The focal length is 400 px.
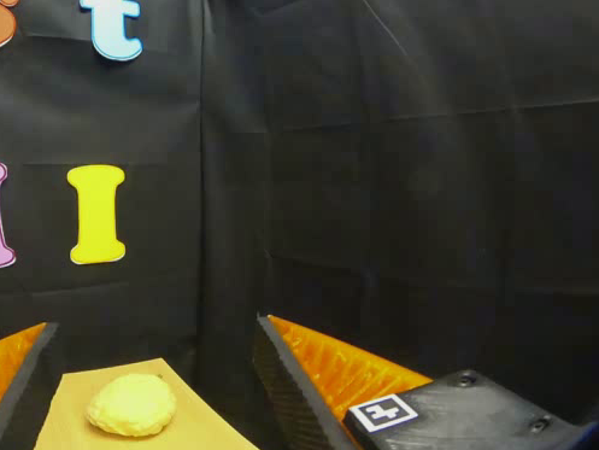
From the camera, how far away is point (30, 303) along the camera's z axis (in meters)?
0.736

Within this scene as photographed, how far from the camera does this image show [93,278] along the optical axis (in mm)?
841

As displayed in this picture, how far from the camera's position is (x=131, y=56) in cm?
80.3

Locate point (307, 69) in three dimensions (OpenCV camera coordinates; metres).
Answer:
(0.033, -0.344, 0.726)

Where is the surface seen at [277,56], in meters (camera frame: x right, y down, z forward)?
(-0.028, -0.412, 0.779)

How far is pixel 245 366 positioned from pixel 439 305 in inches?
23.58

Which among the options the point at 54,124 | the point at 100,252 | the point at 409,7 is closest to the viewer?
the point at 409,7

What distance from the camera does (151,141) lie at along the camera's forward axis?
891 mm

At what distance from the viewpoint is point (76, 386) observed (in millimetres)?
636

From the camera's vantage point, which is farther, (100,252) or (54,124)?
(100,252)

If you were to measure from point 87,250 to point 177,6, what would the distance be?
0.805m

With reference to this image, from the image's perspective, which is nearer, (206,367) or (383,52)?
(383,52)

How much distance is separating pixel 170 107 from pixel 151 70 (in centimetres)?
12.4

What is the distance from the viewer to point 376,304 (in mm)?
698

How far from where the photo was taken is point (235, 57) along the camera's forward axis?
892 mm

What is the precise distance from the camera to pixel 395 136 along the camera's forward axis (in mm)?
623

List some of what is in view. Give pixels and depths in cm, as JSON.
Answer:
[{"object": "yellow coaster", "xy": [130, 404], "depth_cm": 52.0}]

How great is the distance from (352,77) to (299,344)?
2.065ft
